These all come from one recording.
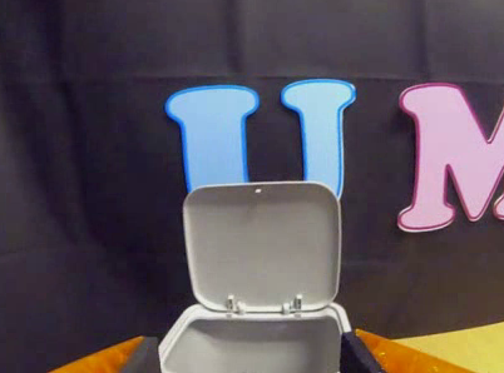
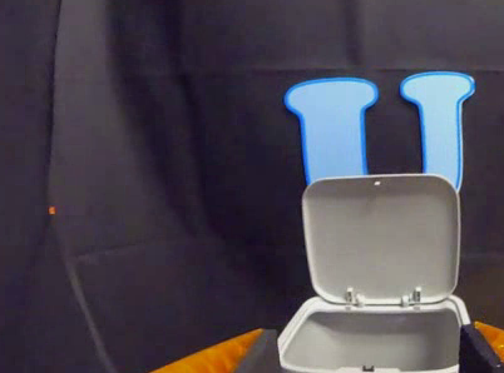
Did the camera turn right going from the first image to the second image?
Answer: no
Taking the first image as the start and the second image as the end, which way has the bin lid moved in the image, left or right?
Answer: right
